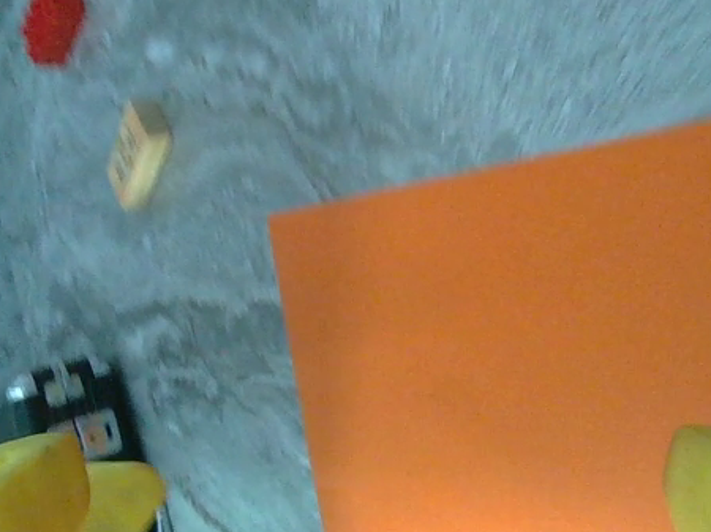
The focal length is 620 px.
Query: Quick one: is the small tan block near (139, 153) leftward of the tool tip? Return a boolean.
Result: true
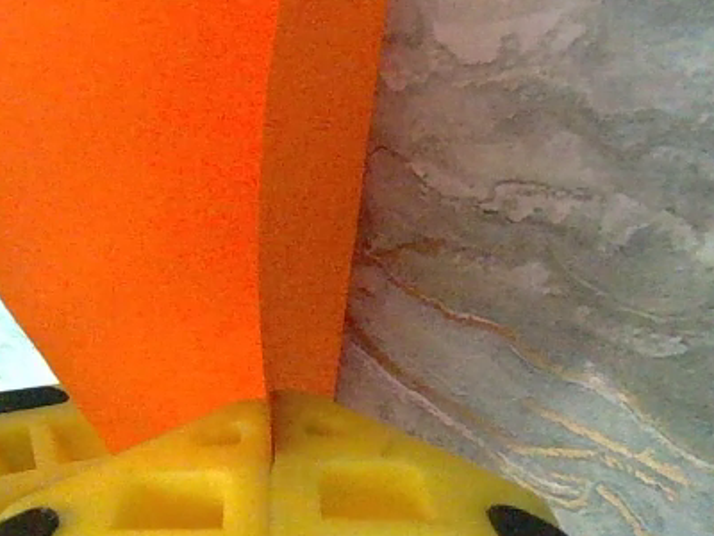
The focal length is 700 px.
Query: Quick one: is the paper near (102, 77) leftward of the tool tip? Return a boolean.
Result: true
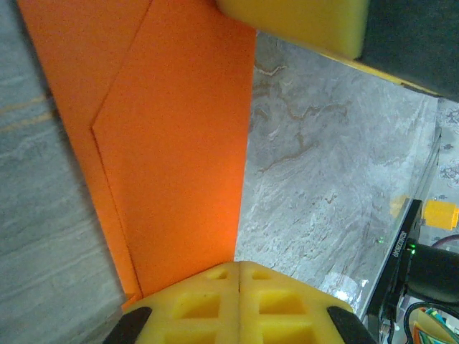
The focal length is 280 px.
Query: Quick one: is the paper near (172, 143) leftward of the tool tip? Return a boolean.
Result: true
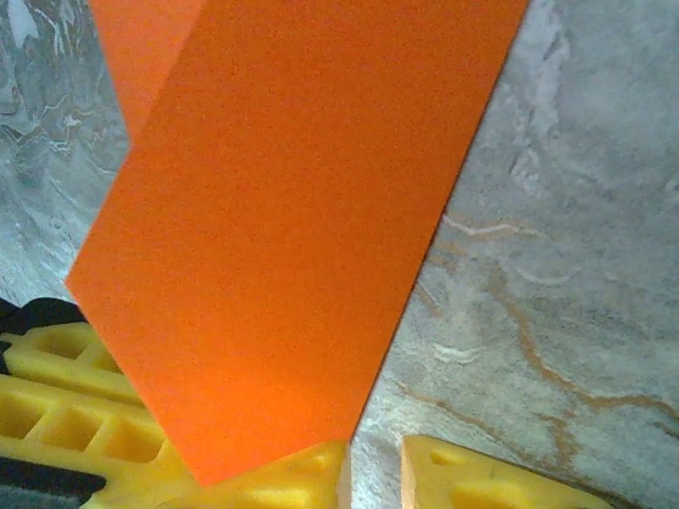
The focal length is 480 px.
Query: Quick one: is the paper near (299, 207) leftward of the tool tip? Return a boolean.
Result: true
